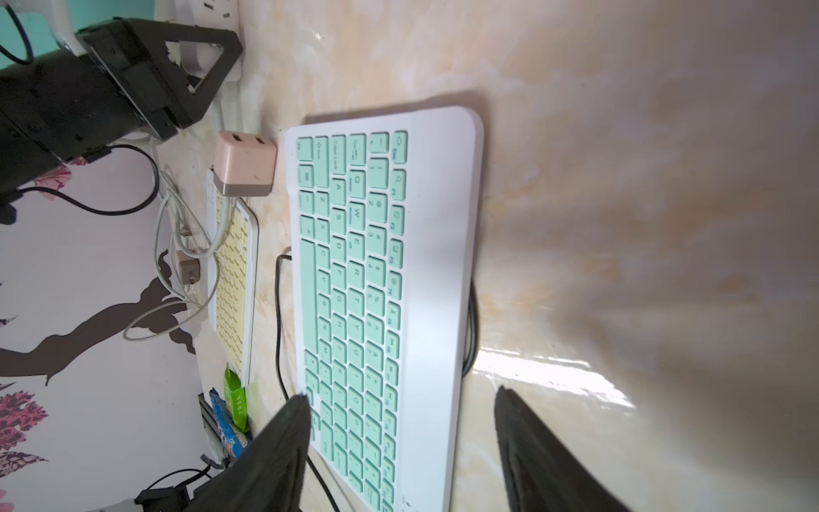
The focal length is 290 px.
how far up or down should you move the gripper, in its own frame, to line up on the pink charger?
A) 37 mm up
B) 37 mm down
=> A) 37 mm up
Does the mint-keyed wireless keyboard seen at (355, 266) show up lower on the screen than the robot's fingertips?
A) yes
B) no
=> B) no
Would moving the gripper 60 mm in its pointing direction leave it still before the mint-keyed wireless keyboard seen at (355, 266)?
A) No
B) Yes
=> B) Yes
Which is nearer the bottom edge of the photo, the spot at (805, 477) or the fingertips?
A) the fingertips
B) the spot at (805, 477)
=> B) the spot at (805, 477)
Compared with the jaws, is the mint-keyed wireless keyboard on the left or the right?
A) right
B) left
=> B) left
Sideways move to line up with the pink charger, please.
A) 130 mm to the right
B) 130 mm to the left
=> B) 130 mm to the left
